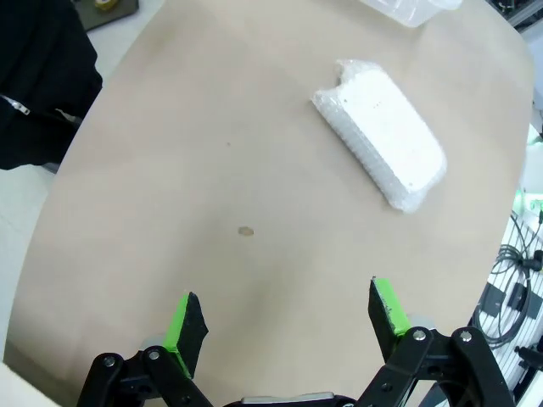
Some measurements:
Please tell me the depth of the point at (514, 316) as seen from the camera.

Looks like 53.7 centimetres.

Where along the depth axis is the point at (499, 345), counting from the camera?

Roughly 50.8 centimetres.

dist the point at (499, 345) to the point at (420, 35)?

About 66.1 centimetres.

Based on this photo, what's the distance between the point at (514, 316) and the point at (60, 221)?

Approximately 91.2 centimetres.

